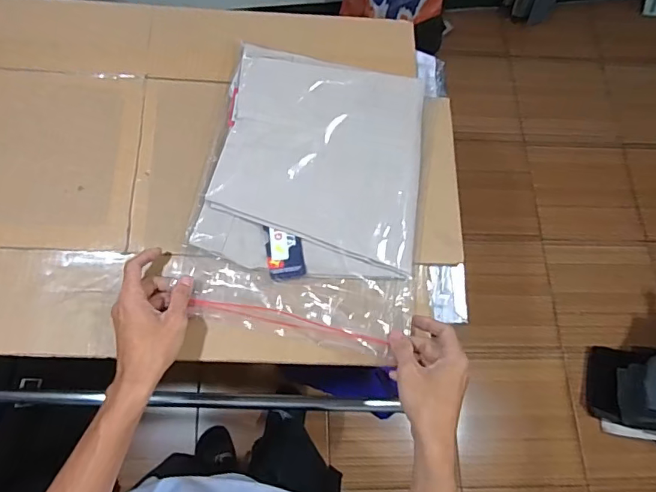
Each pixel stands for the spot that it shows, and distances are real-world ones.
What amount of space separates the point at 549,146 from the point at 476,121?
0.979 ft

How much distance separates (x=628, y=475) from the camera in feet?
5.438

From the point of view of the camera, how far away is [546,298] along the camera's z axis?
1788mm

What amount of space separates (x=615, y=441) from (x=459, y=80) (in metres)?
1.469

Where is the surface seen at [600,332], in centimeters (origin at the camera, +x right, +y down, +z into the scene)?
(98.2, 31.5, 183.6)

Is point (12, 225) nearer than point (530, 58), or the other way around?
point (12, 225)

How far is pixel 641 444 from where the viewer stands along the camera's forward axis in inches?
65.08

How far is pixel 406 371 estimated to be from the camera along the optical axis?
1.719 feet

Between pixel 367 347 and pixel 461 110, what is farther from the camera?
pixel 461 110

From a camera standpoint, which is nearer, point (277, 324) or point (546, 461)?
point (277, 324)

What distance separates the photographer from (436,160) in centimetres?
66.9

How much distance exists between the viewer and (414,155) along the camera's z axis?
25.81 inches

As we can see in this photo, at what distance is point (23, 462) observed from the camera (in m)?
0.827

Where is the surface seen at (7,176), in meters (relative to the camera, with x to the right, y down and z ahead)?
(-0.414, -0.089, 0.586)

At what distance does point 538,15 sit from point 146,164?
2.013 metres

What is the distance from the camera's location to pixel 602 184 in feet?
6.205

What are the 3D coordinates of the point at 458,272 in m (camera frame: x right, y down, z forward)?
(0.171, 0.035, 0.653)

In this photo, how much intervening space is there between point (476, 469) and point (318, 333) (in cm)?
141.3

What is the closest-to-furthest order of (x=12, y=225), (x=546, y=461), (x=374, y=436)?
(x=12, y=225) → (x=374, y=436) → (x=546, y=461)

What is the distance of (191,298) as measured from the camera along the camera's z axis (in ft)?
1.848

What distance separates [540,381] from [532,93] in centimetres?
113.5

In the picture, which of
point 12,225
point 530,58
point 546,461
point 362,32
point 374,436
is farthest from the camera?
point 530,58

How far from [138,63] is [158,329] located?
399 mm
